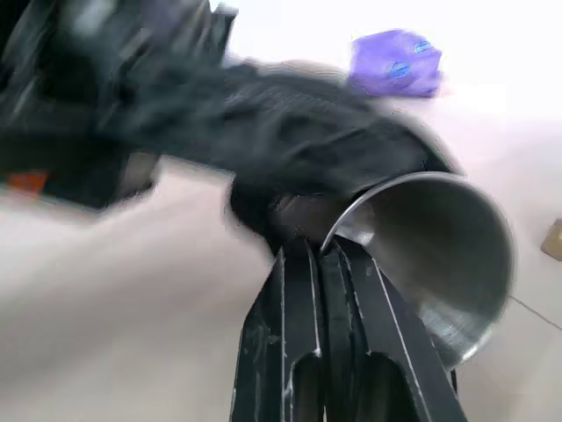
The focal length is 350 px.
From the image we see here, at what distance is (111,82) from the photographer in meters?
0.070

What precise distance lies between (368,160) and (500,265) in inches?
2.01

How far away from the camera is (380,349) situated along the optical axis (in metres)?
0.056

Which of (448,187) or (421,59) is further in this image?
(421,59)

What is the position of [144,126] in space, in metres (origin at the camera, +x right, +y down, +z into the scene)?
(-0.027, -0.018, 0.070)

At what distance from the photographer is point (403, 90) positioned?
0.412 m

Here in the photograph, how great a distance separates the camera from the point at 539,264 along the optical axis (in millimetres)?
210

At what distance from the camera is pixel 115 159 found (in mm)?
76

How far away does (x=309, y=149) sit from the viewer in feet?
0.242

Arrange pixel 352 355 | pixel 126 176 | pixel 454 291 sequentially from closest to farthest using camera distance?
pixel 352 355, pixel 126 176, pixel 454 291

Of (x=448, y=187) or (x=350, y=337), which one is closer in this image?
(x=350, y=337)

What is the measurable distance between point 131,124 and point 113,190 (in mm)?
19

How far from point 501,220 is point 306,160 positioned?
5.6 centimetres

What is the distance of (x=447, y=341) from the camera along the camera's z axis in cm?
10.1

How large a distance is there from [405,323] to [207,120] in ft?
0.180

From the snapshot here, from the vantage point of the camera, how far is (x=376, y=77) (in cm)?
40.7

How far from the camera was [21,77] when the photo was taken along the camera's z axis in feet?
0.225

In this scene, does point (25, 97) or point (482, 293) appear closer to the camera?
point (25, 97)

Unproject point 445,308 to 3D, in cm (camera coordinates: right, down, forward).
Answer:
(5.3, 3.1, 10.8)

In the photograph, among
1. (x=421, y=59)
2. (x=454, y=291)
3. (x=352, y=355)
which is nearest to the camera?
(x=352, y=355)

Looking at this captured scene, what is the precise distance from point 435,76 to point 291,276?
0.420 m

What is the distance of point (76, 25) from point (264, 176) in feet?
0.161

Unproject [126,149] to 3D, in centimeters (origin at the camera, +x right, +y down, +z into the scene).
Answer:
(-3.3, -1.4, 7.5)
